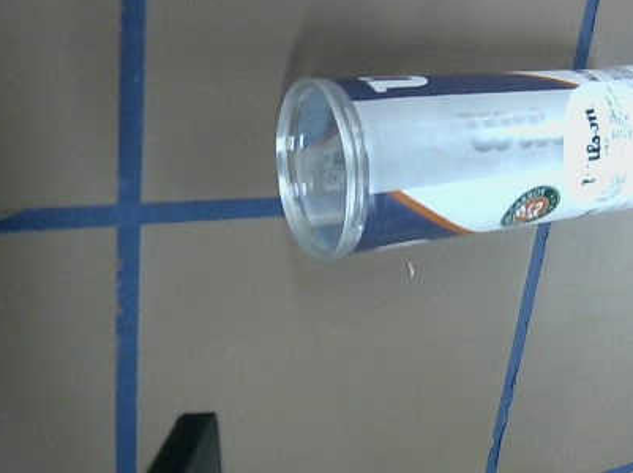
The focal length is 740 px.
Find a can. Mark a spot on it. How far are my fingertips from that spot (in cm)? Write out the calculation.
Where the fingertips would meet: pixel (440, 422), depth ~ 15.9 cm
Can: pixel (485, 158), depth ~ 31.0 cm
Forward = object depth - fingertip depth = 31.0 - 15.9 = 15.1 cm
Right of the fingertips ~ 3.0 cm
Down from the fingertips ~ -7.4 cm
Straight-line distance = sqrt(forward**2 + right**2 + down**2) = sqrt(15.1**2 + 3.0**2 + (-7.4)**2) = 17.1 cm
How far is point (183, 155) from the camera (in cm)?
31.9
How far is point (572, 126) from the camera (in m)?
0.33
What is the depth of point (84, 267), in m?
0.32
